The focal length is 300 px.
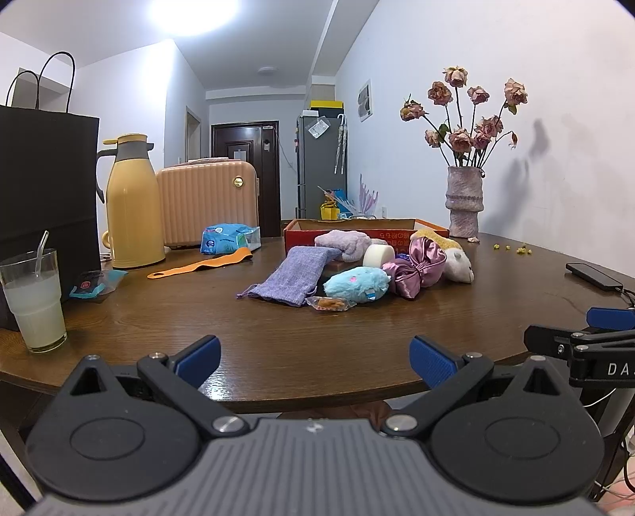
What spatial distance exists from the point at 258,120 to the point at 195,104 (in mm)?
1245

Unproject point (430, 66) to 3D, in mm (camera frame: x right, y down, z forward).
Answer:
(626, -1085, 1272)

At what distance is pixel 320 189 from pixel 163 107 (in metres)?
1.948

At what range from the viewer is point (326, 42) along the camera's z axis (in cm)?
256.7

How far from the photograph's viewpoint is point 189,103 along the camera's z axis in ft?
10.683

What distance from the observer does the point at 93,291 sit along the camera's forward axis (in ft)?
1.235

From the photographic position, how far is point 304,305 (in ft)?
1.253

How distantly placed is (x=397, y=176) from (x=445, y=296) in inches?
67.90

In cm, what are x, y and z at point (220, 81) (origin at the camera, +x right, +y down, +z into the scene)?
(-147.2, -281.3, 375.1)

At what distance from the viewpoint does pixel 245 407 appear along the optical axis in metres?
0.197

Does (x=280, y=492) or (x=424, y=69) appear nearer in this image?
(x=280, y=492)

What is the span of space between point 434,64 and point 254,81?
3639 millimetres

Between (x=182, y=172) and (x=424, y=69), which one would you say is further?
(x=424, y=69)

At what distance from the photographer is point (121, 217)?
1.820 feet

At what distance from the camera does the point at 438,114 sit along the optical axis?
1307mm

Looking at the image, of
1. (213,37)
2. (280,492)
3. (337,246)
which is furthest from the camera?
(213,37)

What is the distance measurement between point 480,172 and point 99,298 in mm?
1063

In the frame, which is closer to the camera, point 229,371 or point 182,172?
point 229,371

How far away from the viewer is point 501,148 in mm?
901

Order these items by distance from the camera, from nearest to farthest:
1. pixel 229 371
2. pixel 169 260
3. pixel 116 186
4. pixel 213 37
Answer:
pixel 229 371 < pixel 116 186 < pixel 169 260 < pixel 213 37

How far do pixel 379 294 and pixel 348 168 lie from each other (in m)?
3.103

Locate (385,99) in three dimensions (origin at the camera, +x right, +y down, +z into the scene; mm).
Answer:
(528, -1251, 1963)

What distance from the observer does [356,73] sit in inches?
101.72
